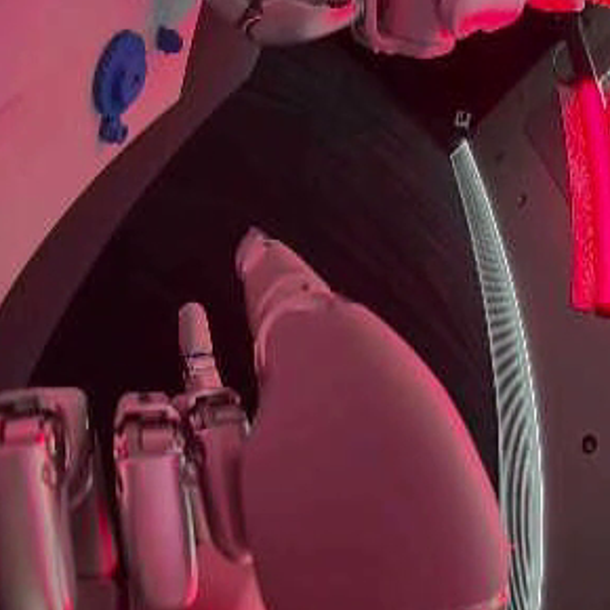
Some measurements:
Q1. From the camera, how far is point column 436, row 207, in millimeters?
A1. around 1662 millimeters

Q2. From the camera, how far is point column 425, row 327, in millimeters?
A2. around 1108 millimeters

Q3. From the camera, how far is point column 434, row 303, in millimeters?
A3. around 1208 millimeters

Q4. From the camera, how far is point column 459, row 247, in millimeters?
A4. around 1622 millimeters

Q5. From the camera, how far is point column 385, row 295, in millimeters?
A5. around 1044 millimeters

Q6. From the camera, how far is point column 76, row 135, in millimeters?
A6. around 168 millimeters

